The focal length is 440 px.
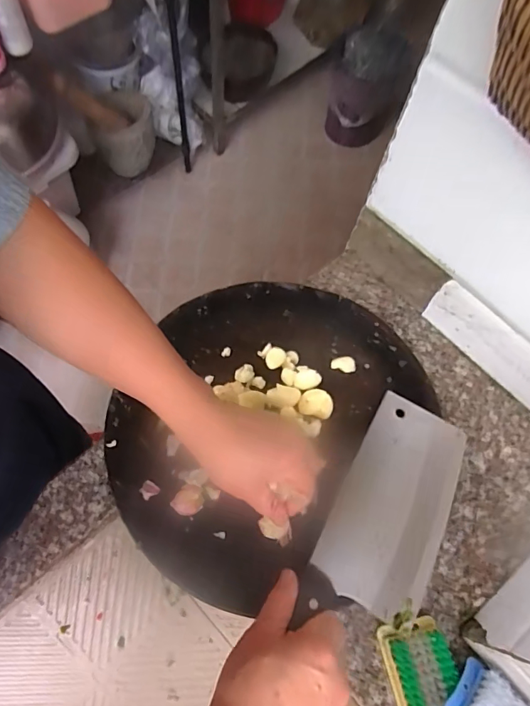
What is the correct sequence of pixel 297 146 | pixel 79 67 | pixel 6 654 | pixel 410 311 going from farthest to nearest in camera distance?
pixel 297 146, pixel 79 67, pixel 410 311, pixel 6 654

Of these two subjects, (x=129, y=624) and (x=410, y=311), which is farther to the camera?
(x=410, y=311)

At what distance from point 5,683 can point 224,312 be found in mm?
422

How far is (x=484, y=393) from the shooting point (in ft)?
1.637

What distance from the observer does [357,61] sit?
1392 mm

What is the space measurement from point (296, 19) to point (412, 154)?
1.643 m

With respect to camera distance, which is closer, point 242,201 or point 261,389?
point 261,389

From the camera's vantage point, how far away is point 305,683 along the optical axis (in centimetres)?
25.9

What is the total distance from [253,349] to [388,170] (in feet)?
0.691

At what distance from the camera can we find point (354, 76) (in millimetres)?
1436

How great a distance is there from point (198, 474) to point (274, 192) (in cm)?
124.6

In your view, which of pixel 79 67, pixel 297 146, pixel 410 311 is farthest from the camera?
pixel 297 146

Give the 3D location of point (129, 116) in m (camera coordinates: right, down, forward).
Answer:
(-0.398, -0.672, 1.293)

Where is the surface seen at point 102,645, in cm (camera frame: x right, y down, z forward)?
(-16.3, 29.4, 40.2)

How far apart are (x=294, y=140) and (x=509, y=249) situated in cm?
133.4

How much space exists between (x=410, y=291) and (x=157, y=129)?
44.96 inches

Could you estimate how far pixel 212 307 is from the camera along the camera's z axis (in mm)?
474

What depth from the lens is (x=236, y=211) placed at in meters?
1.459

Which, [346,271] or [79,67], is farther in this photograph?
[79,67]

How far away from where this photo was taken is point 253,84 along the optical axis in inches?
55.02

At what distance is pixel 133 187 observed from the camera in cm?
141.7

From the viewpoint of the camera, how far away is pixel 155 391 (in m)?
0.321

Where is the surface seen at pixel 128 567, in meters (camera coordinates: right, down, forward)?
(-0.142, 0.222, 0.423)
